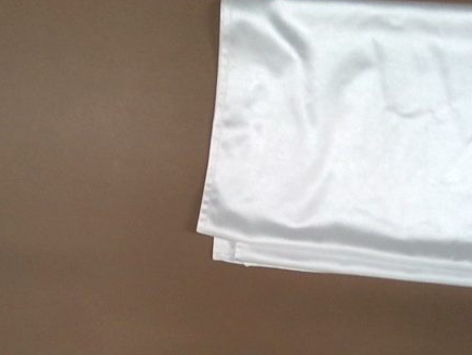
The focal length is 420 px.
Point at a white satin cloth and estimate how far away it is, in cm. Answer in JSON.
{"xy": [386, 131], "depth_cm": 54.7}
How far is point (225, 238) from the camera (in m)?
0.577
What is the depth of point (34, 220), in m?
0.604
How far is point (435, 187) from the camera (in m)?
0.549
